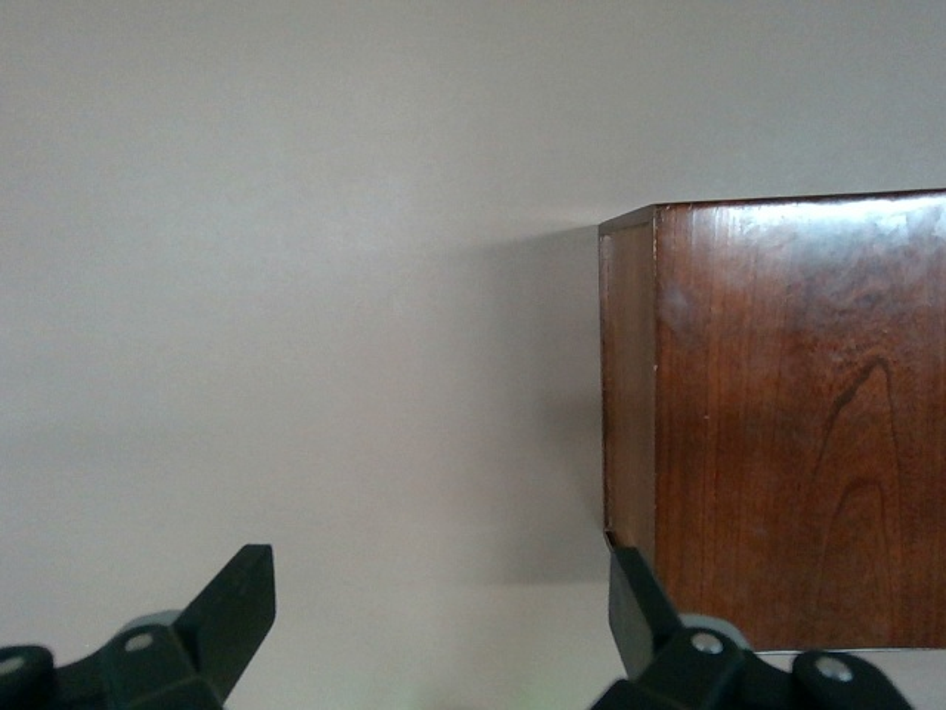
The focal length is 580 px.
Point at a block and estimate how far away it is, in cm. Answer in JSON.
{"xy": [773, 329], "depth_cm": 39.9}
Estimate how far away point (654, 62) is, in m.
0.568
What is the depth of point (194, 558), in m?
0.668
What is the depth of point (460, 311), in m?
0.614
